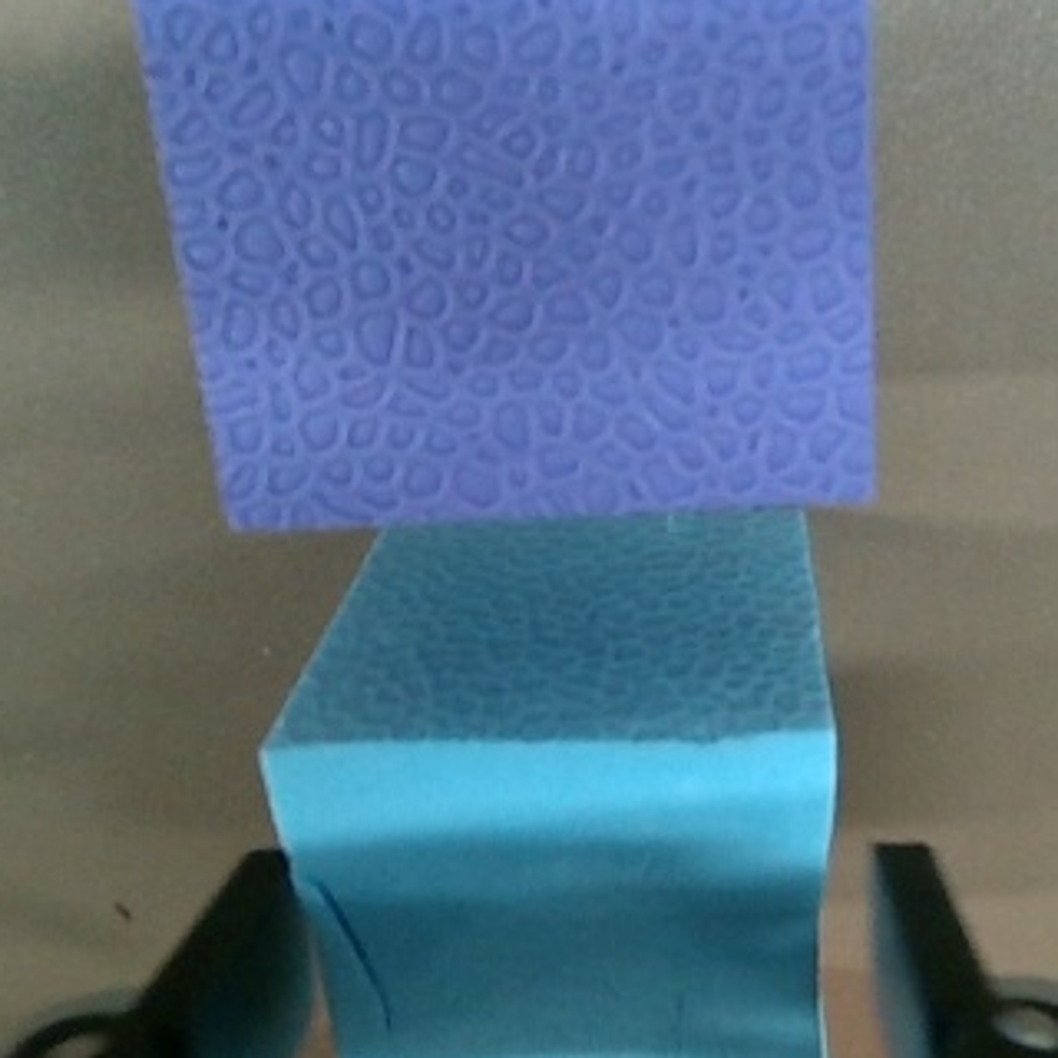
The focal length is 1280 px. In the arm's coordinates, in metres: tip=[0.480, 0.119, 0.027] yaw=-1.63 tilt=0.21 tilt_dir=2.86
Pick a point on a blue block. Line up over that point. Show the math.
Blue block: pixel (550, 967)
Spot straight below the gripper: (591, 907)
Offset right in the picture ~ -0.001 m
Offset up in the picture ~ 0.017 m, after correcting for the viewing angle (in raw pixels, the point is below the landing spot)
Picture right, in the arm's axes = (cos(yaw), sin(yaw)) = (cos(-1.63), sin(-1.63)) = (-0.059, -0.998)
Picture up, in the arm's axes = (-sin(yaw), cos(yaw)) = (0.998, -0.059)
Move = offset right * picture right + offset up * picture up = -0.001 * (-0.059, -0.998) + 0.017 * (0.998, -0.059) = (0.017, 0.000) m
Goal = tip + move = (0.480, 0.119) + (0.017, 0.000) = (0.497, 0.119) m
Distance to move = sqrt(0.017**2 + 0.000**2) = 0.017 m
Already lined up (within 0.02 m)? 0.017 < 0.02, so yes
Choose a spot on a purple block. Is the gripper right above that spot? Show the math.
Purple block: pixel (504, 160)
Spot straight below the gripper: (591, 907)
Offset right in the picture ~ -0.002 m
Offset up in the picture ~ 0.097 m
Picture right, in the arm's axes = (cos(yaw), sin(yaw)) = (cos(-1.63), sin(-1.63)) = (-0.059, -0.998)
Picture up, in the arm's axes = (-sin(yaw), cos(yaw)) = (0.998, -0.059)
Move = offset right * picture right + offset up * picture up = -0.002 * (-0.059, -0.998) + 0.097 * (0.998, -0.059) = (0.097, -0.004) m
Goal = tip + move = (0.480, 0.119) + (0.097, -0.004) = (0.577, 0.115) m
Distance to move = sqrt(0.097**2 + (-0.004)**2) = 0.097 m
Lined up (within 0.02 m)? 0.097 >= 0.02, so no
